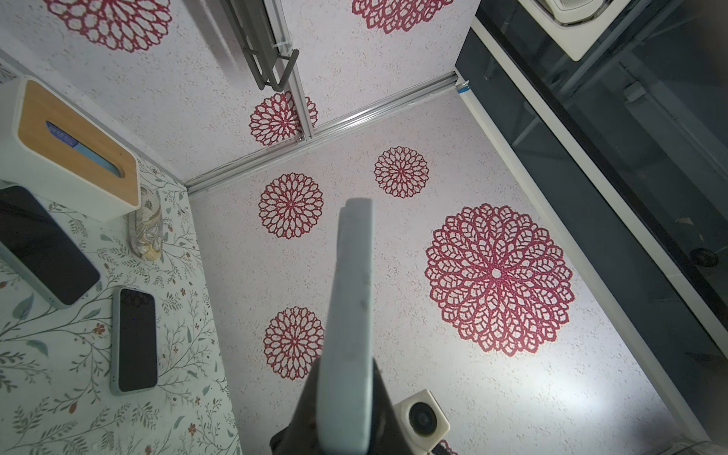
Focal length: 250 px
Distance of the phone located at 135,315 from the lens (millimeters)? 418 millimetres
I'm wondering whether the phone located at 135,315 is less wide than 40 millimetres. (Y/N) N
